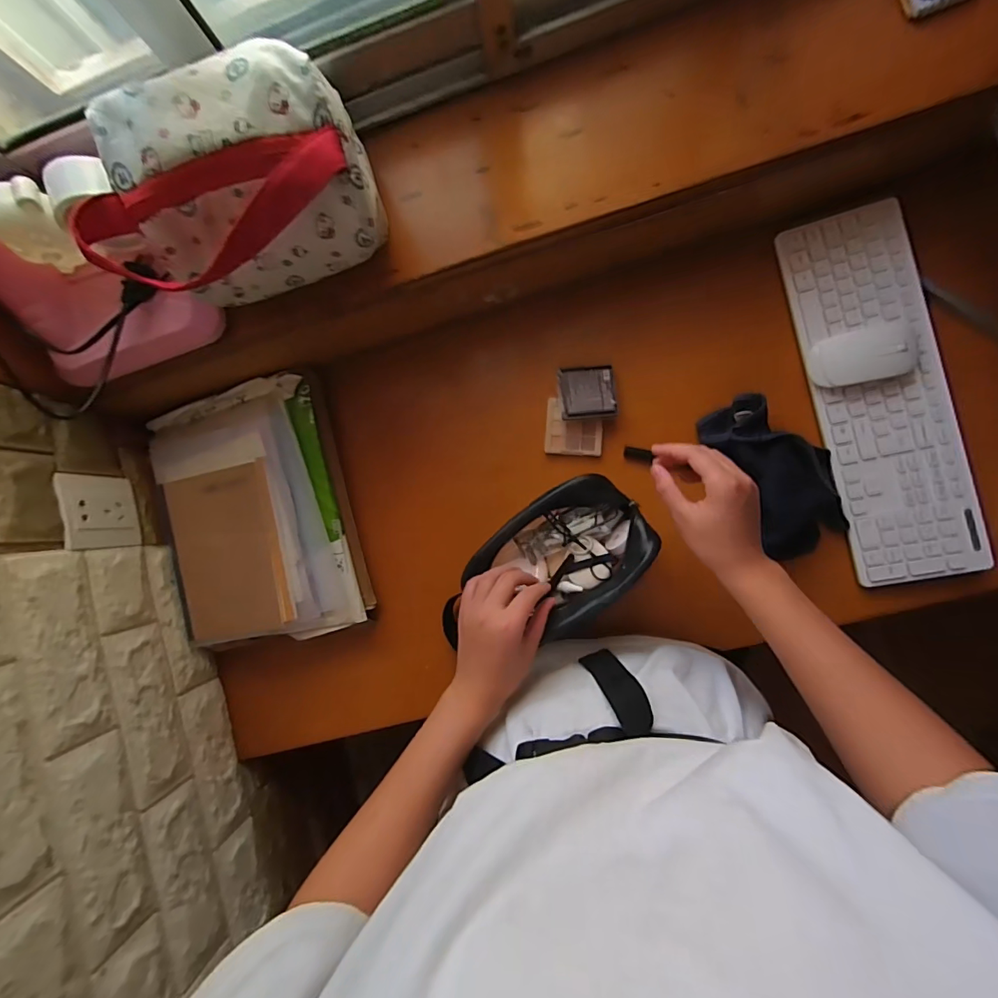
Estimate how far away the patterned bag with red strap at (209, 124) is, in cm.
41.0
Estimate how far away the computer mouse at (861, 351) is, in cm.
52.6
